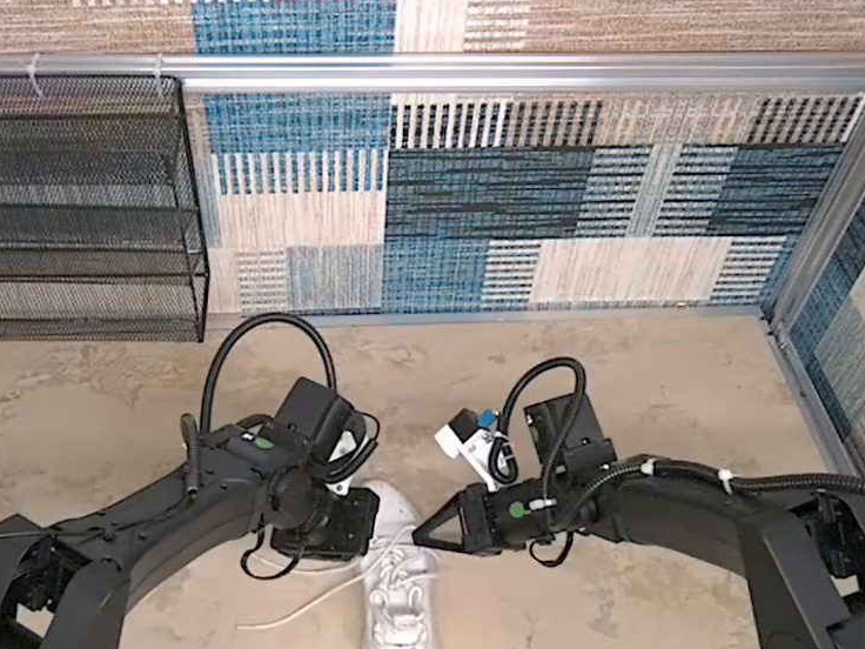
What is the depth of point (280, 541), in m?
0.868
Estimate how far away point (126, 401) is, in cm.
114.0
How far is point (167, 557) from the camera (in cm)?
59.1
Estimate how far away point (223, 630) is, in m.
0.945
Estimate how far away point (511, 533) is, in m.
0.866
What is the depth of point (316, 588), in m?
0.973
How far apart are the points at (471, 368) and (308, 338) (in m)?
0.388
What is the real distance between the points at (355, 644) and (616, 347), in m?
0.558
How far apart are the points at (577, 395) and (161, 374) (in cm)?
57.2
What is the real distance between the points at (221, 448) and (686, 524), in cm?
35.1
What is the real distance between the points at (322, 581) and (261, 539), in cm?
21.9
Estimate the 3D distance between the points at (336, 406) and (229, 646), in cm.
31.3
